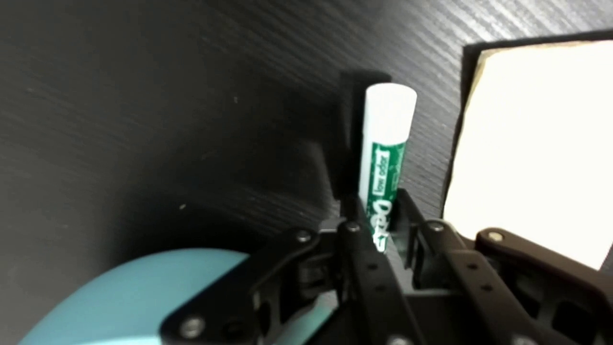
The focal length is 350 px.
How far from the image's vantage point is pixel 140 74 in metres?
0.13

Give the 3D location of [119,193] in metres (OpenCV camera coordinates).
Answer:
(-0.086, 0.009, 0.160)

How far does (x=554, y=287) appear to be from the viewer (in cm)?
10.1

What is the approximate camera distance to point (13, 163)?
0.481 feet

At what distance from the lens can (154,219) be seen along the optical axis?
171mm

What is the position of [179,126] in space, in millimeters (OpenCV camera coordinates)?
(-53, -19, 143)

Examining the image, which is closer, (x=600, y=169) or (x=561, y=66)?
(x=561, y=66)

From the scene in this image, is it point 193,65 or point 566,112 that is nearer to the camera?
point 193,65

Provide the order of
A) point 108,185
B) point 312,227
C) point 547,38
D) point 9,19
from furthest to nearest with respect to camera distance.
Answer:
point 312,227
point 108,185
point 547,38
point 9,19

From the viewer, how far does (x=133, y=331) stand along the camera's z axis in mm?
107

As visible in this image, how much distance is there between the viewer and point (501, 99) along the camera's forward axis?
0.15m

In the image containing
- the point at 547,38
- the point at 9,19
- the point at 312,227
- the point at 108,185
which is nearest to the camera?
the point at 9,19

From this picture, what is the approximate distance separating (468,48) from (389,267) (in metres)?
0.09

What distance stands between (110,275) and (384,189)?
0.12 m

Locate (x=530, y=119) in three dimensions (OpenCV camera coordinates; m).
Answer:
(0.097, -0.024, 0.155)

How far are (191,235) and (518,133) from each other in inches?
6.44

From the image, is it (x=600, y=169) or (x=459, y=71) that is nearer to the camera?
(x=459, y=71)

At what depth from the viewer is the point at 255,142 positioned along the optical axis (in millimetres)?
151

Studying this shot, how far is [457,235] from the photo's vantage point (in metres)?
0.12

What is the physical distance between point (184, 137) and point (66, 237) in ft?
0.28

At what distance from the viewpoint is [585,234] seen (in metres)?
0.20

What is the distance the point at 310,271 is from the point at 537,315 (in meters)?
0.07

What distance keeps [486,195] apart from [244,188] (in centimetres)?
12.2
